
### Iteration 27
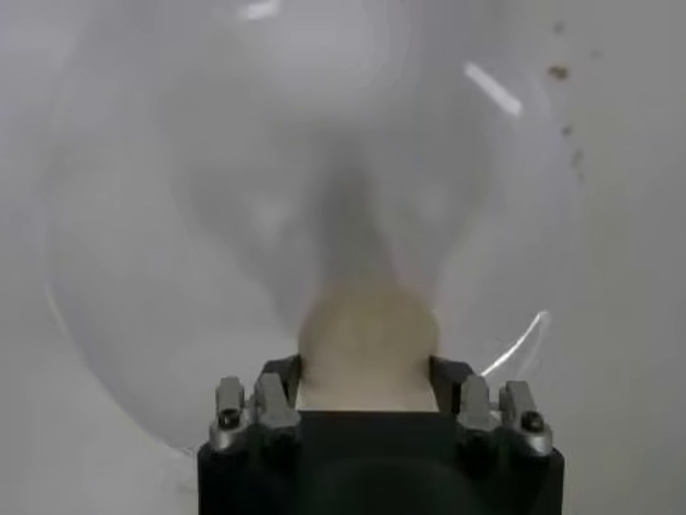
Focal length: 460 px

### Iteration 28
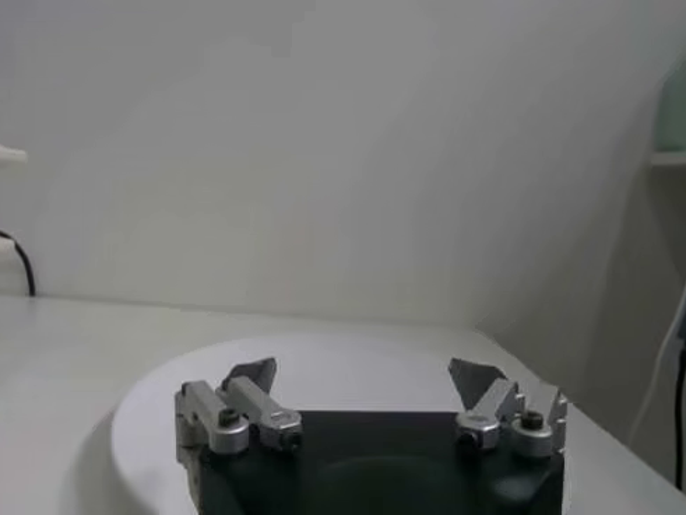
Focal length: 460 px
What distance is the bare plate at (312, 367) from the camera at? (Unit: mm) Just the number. 454
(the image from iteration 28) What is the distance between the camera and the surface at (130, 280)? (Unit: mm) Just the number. 626
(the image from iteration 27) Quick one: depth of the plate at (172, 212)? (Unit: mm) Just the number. 268
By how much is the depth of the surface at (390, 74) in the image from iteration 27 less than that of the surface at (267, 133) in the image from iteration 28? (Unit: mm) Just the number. 325
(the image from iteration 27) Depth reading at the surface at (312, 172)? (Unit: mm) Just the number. 284
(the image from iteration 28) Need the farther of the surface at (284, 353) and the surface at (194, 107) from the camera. surface at (194, 107)
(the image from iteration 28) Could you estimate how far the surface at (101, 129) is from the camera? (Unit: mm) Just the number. 591
